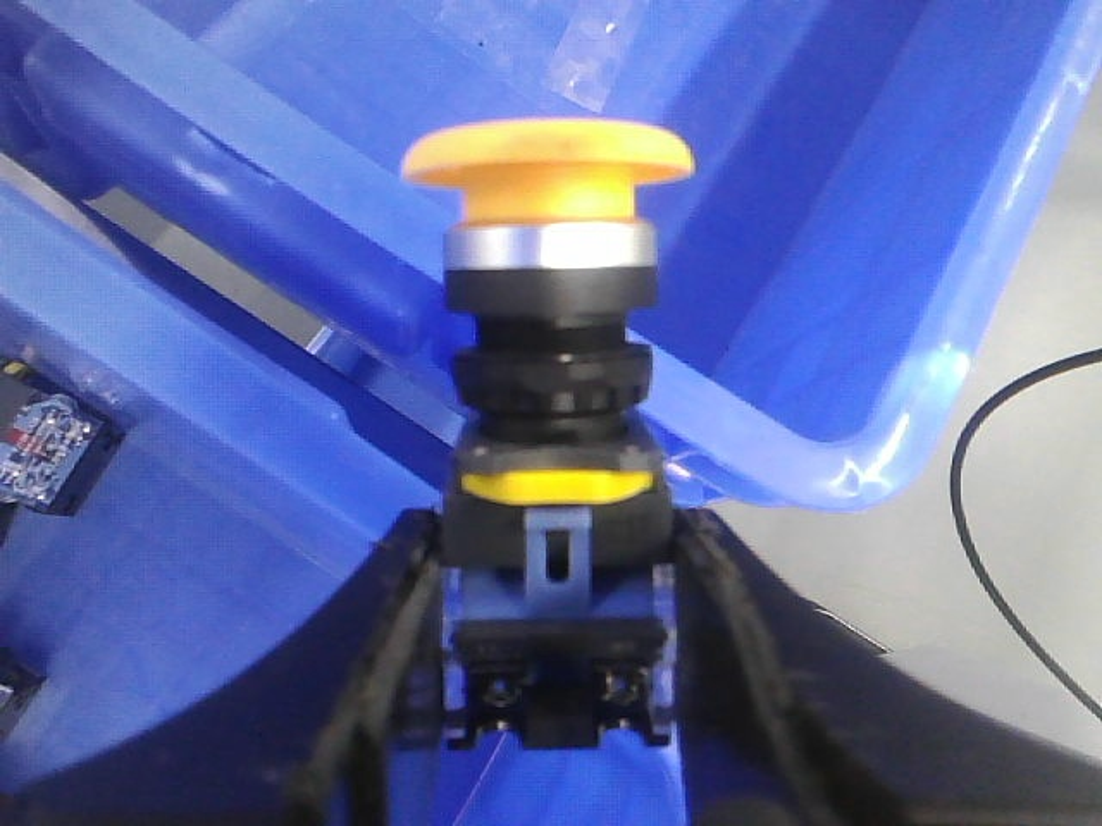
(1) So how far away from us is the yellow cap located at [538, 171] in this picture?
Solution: Approximately 102 millimeters.
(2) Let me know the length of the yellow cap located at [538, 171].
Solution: Looks like 37 millimeters.
